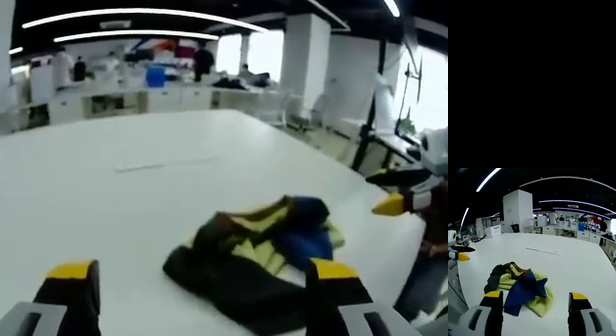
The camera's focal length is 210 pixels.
The photo places the garment at x=252, y=258 at a depth of 0.27 m.
Seen from the camera, of the smooth white table at x=27, y=199 and the spot at x=112, y=77 the further one is the spot at x=112, y=77.
Measured in 3D, the distance from the garment at x=252, y=258 to the spot at x=334, y=42 is 5.44 m.
The camera is separated from the spot at x=302, y=115 by 3.61 m.
The spot at x=336, y=294 lies at roughly 0.07 m from the camera.
